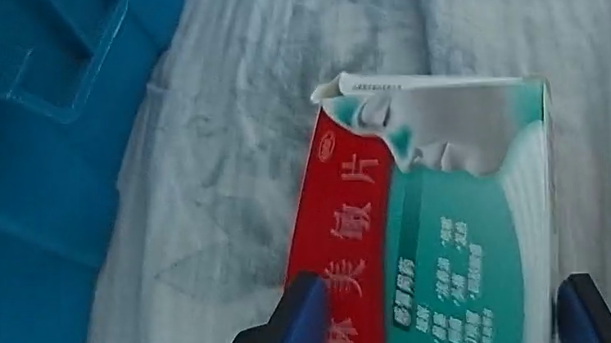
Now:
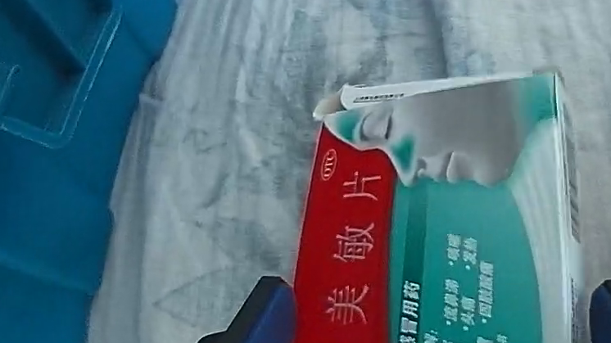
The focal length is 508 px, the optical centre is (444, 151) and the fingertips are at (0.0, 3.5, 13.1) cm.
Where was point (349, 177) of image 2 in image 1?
[347, 159]
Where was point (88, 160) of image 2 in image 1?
[98, 142]
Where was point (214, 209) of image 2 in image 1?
[213, 189]
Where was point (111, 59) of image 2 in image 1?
[119, 46]
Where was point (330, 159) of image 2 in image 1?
[328, 141]
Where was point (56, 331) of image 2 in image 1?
[64, 301]
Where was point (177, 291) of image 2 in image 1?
[177, 265]
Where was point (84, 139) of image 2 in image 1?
[95, 122]
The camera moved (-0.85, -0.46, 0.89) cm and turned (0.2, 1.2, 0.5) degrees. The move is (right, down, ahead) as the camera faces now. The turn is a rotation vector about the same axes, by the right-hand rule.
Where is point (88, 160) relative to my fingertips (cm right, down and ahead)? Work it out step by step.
Same point in image 1: (98, 142)
Lens distortion: too large to triangulate
Estimated depth: about 14.1 cm
Right of the camera: about -12.1 cm
Down from the camera: about 0.3 cm
From the fingertips = (right, down, depth) - fingertips = (-12.1, 0.3, 14.1) - (0.0, 3.5, 13.1) = (-12.1, -3.2, 1.0) cm
Would closing now pinch that exact spot? no
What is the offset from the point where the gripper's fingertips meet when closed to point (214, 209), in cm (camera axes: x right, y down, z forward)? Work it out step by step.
Same point in image 1: (213, 189)
Lens distortion: too large to triangulate
Estimated depth: about 15.4 cm
Right of the camera: about -7.6 cm
Down from the camera: about 1.9 cm
From the fingertips = (right, down, depth) - fingertips = (-7.6, 1.9, 15.4) - (0.0, 3.5, 13.1) = (-7.6, -1.6, 2.3) cm
Would closing now pinch that exact spot? no
